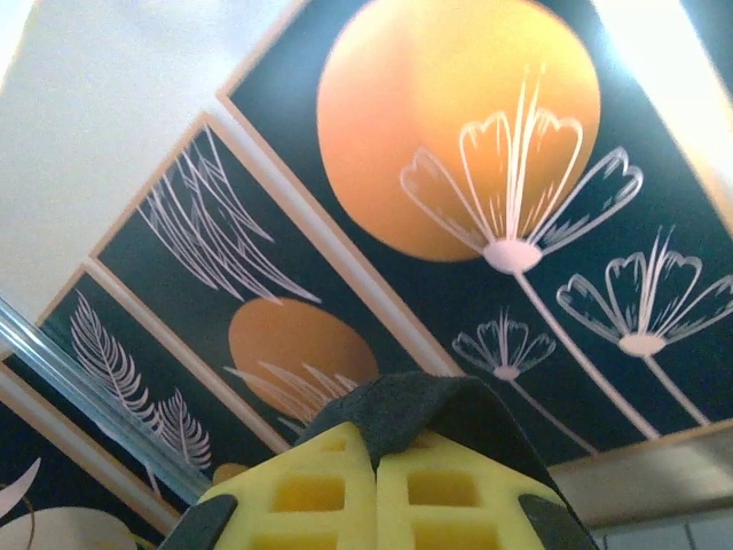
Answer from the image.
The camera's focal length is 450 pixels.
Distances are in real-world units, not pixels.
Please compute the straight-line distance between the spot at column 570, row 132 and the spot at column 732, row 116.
around 11.8 centimetres
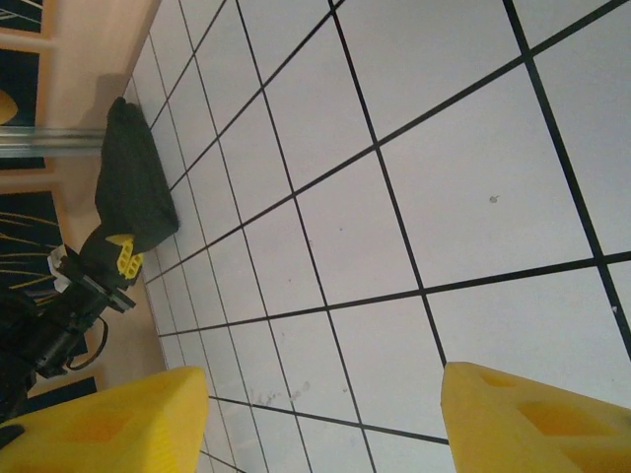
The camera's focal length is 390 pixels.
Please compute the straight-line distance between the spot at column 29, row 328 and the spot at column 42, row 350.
around 3.2 centimetres
